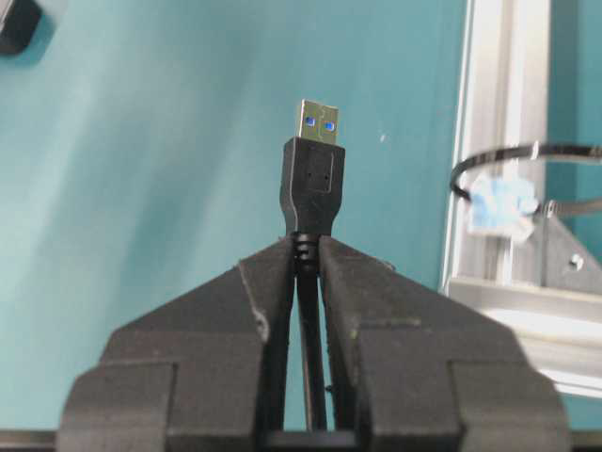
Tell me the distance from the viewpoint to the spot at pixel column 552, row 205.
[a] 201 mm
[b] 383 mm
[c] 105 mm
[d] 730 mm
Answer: a
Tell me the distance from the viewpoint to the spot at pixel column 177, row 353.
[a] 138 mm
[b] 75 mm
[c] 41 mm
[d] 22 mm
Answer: b
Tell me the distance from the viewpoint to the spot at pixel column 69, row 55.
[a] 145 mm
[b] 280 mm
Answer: b
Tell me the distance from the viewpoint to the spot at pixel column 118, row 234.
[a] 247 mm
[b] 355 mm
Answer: a
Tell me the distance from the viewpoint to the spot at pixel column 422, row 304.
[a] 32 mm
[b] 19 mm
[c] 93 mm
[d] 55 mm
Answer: c
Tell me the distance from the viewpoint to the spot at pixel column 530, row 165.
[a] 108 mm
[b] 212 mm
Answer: b
